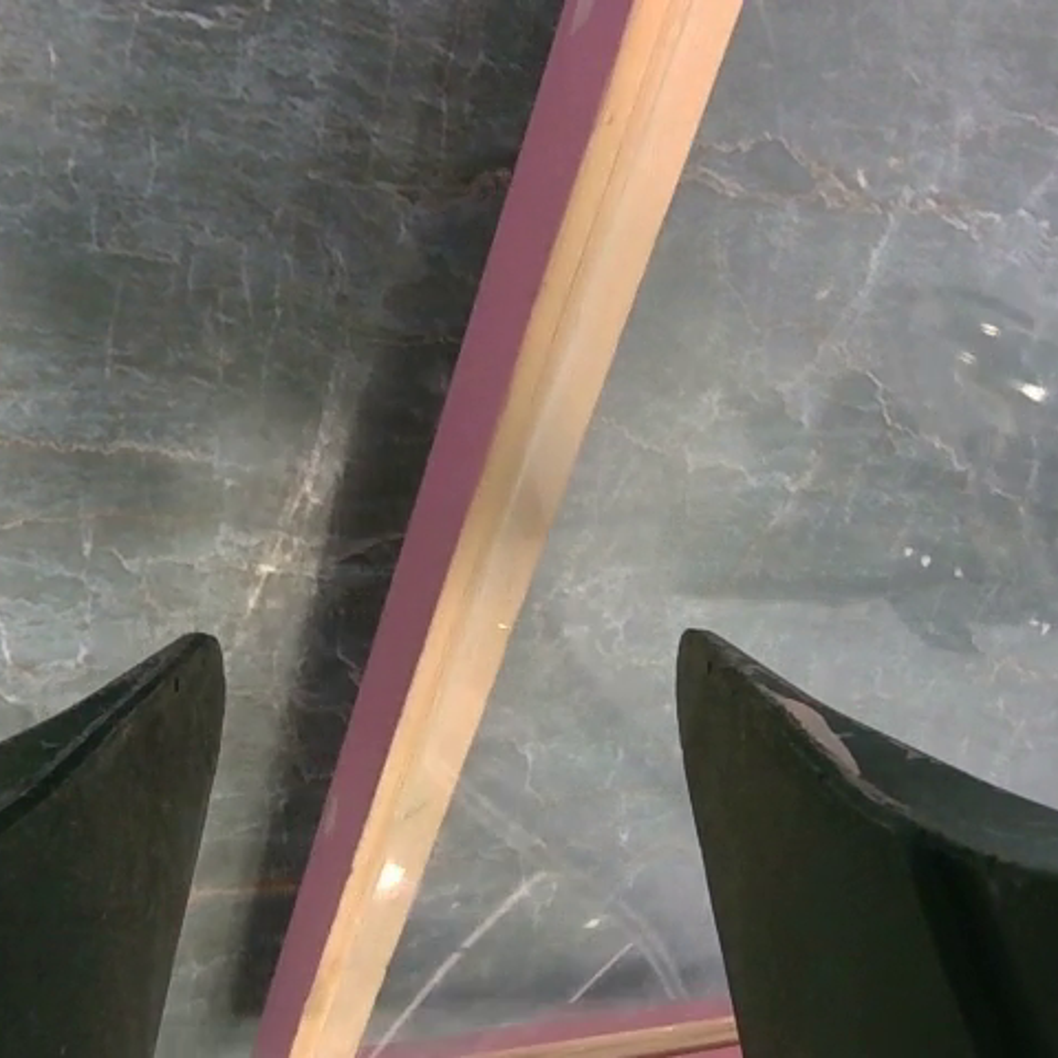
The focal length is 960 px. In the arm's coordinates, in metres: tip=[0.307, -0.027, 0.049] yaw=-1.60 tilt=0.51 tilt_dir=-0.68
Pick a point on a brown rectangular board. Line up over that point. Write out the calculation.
Brown rectangular board: at (633, 60)
Going straight down, the gripper lands at: (380, 537)
Offset right in the picture ≈ 0.040 m
Offset up in the picture ≈ 0.082 m
Picture right, in the arm's axes = (cos(yaw), sin(yaw)) = (cos(-1.60), sin(-1.60)) = (-0.029, -1.000)
Picture up, in the arm's axes = (-sin(yaw), cos(yaw)) = (1.000, -0.029)
Move = offset right * picture right + offset up * picture up = 0.040 * (-0.029, -1.000) + 0.082 * (1.000, -0.029) = (0.081, -0.042) m
New position = tip + move = (0.307, -0.027) + (0.081, -0.042) = (0.388, -0.069) m
Distance to move = sqrt(0.081^2 + (-0.042)^2) = 0.091 m
Lined up already (within 0.02 m)? 0.091 >= 0.02, so no
